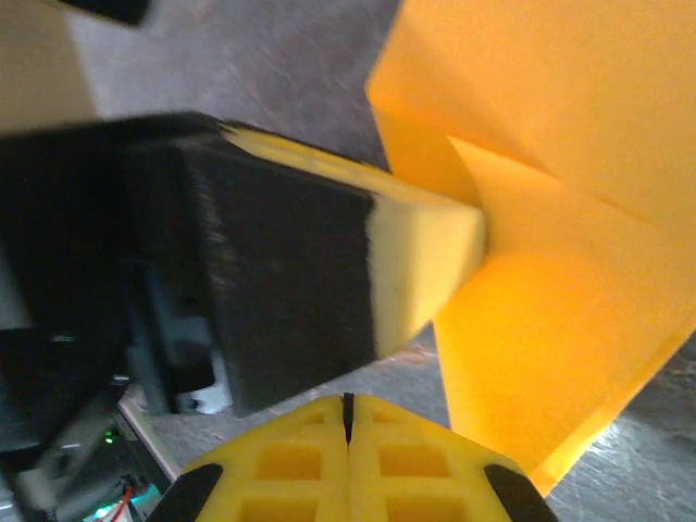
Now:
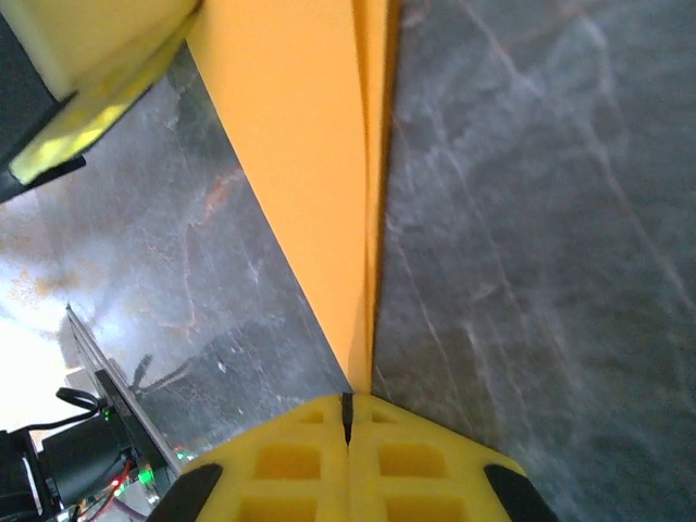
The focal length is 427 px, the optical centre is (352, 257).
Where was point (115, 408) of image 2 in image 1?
[118, 429]
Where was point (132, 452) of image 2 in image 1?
[132, 478]
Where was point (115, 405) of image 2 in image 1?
[118, 425]
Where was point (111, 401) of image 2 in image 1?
[112, 421]
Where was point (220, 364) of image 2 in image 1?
hidden
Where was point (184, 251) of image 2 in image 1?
hidden
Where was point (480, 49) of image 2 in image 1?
out of view
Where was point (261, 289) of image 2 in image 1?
hidden
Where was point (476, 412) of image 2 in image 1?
moved
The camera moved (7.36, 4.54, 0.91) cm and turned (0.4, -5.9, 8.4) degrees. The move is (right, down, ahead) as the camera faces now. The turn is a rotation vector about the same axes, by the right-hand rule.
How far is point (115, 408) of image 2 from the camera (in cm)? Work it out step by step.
In image 1: (118, 429)
Lens distortion: small
With the camera's turn undone = (118, 429) rotated by (-0.4, 5.9, -8.4) degrees = (198, 452)
Parallax in x = 198 − 115 = 83 px
Pixels from centre = 198 − 352 = -154 px
Depth = (focal length × move right − pixels from centre × move ahead) ÷ parallax = (427 × 7.36 − (-154) × 0.91) ÷ 83 = (3142.72 − (-140.14)) ÷ 83 = 3282.86 ÷ 83 = 39.6 cm
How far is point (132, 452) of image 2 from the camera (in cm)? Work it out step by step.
In image 1: (132, 478)
Lens distortion: small
With the camera's turn undone = (132, 478) rotated by (-0.4, 5.9, -8.4) degrees = (217, 498)
Parallax in x = 217 − 132 = 85 px
Pixels from centre = 217 − 352 = -135 px
Depth = (focal length × move right − pixels from centre × move ahead) ÷ parallax = (427 × 7.36 − (-135) × 0.91) ÷ 85 = (3142.72 − (-122.85)) ÷ 85 = 3265.57 ÷ 85 = 38.4 cm
